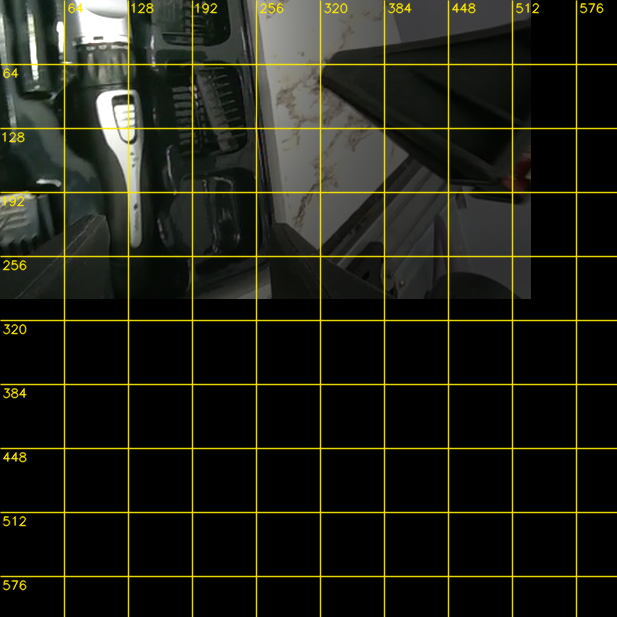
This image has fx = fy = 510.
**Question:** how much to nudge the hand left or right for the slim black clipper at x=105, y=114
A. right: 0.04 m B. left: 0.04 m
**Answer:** B

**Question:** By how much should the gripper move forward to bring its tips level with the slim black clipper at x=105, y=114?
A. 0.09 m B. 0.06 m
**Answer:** A

